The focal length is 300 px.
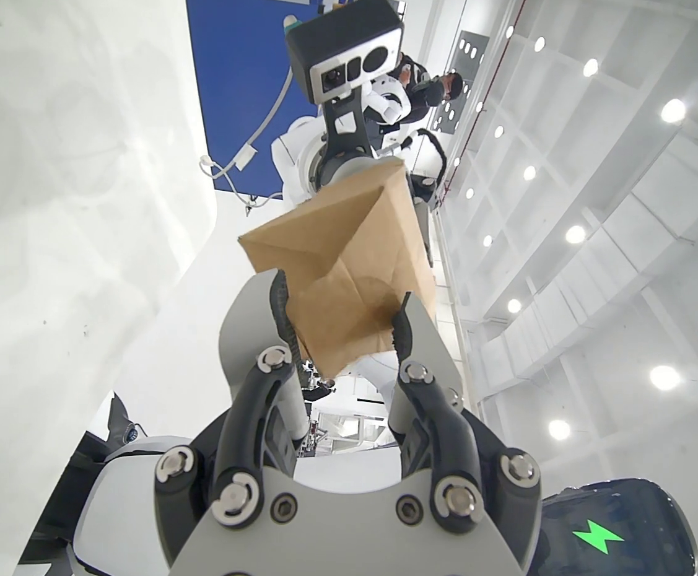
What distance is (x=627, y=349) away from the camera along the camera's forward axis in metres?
4.13

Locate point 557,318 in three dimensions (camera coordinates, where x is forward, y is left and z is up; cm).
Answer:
(475.6, -340.6, -49.5)

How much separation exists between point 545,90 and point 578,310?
165.17 inches

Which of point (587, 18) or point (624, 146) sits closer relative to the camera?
point (624, 146)

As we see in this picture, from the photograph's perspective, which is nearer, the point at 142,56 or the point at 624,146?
the point at 142,56

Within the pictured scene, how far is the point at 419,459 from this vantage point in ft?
0.25

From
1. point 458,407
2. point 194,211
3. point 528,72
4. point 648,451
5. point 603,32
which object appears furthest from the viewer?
point 528,72

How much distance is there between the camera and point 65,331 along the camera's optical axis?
0.922ft

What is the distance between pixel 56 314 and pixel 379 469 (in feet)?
1.47

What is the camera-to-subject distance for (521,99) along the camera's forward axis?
6.04m

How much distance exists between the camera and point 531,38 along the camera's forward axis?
5846 mm

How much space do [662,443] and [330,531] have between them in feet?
18.64

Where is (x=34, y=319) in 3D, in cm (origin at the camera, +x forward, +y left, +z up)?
(24.6, 28.4, -2.7)

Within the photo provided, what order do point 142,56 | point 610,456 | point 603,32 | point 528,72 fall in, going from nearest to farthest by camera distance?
point 142,56 → point 610,456 → point 603,32 → point 528,72

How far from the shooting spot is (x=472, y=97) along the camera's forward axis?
700.4 cm

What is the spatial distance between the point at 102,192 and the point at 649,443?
230.43 inches

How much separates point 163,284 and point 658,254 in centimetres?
529.2

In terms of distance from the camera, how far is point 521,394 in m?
5.55

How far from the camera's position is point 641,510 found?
1.220 ft

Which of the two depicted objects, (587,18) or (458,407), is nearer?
(458,407)

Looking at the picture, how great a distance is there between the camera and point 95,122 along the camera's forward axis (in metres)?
0.28

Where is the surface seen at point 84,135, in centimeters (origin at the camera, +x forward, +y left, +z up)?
(27.5, 25.8, 14.9)

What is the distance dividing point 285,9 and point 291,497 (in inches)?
42.78
